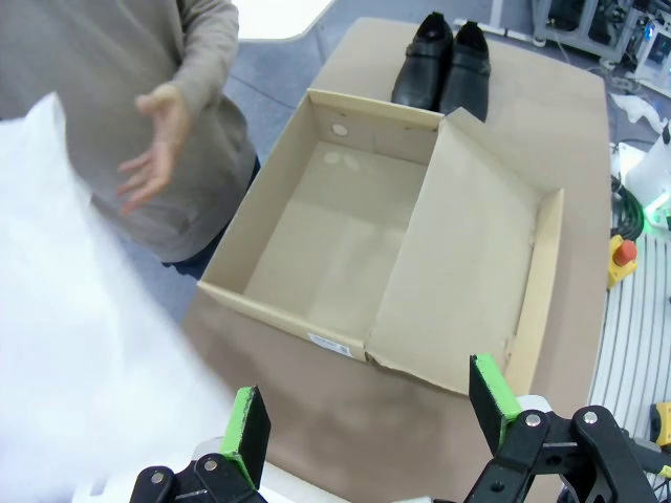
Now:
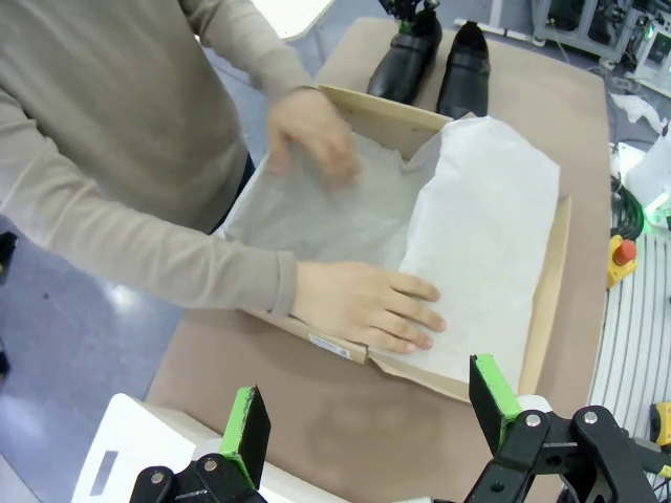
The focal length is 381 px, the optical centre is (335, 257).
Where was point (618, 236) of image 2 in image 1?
[618, 236]
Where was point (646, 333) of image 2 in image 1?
[646, 333]
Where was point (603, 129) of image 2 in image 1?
[603, 129]
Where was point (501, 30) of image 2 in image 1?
[502, 31]
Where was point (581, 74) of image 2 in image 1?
[581, 75]
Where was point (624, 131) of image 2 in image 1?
[624, 131]
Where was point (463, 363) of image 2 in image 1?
[463, 362]
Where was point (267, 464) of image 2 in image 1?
[268, 464]
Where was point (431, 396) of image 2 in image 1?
[431, 396]
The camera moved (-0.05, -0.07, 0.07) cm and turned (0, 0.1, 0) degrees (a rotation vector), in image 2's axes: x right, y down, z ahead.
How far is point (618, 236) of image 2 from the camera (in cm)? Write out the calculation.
Same point in image 1: (618, 236)
Lens distortion: too large to triangulate
Depth by eye ≈ 58.1 cm
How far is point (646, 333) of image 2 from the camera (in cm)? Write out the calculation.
Same point in image 1: (646, 333)
Lens distortion: too large to triangulate
Depth by eye ≈ 55.9 cm
